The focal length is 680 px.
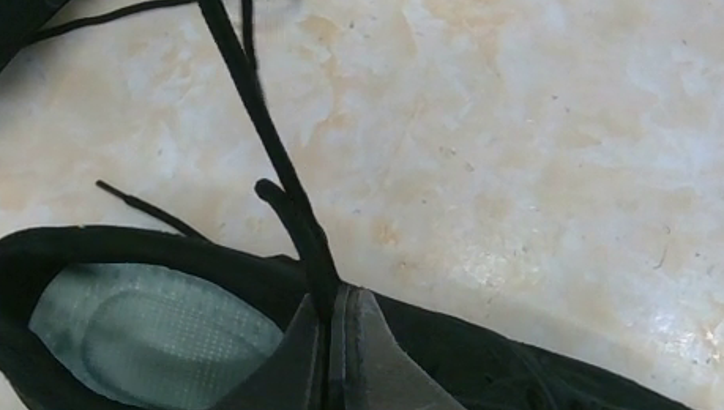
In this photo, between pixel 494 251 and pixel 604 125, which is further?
pixel 604 125

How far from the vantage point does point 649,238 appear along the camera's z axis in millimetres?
299

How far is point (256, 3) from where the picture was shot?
1.148 feet

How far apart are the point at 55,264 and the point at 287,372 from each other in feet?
0.436

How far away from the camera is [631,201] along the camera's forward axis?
30.6 centimetres

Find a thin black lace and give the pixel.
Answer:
(227, 46)

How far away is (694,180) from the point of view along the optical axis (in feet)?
1.012

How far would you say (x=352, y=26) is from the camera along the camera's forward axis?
0.344 meters

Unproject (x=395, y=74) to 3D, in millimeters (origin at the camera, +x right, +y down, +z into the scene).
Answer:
(16, -63, 332)

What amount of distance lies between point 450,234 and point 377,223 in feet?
0.106

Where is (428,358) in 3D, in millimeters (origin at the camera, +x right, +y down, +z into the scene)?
(19, 45, 198)

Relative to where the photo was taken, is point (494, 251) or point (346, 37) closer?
point (494, 251)

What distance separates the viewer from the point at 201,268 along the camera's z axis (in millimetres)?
209

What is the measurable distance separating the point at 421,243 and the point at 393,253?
0.013 meters

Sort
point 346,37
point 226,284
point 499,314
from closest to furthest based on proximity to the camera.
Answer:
point 226,284 < point 499,314 < point 346,37

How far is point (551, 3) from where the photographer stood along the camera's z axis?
1.135 feet

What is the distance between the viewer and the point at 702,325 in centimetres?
28.5

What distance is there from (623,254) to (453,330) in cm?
12.1
